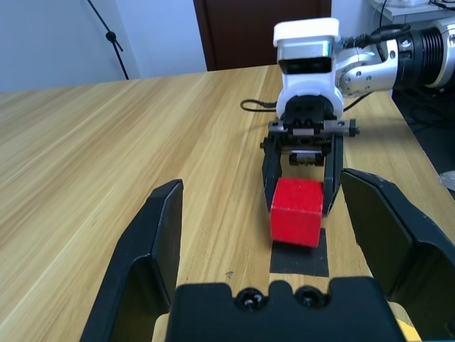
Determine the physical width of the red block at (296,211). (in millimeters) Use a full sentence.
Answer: Side to side, the width of the red block at (296,211) is about 40 millimeters.
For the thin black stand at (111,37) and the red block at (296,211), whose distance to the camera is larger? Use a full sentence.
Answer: Of the thin black stand at (111,37) and the red block at (296,211), the camera is farther from the thin black stand.
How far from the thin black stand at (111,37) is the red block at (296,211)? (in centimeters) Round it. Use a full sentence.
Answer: Taking depth into account, the red block at (296,211) and the thin black stand at (111,37) are 191 centimeters apart.
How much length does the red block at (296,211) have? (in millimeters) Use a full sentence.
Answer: The estimate for the length of the red block at (296,211) is 58 millimeters.
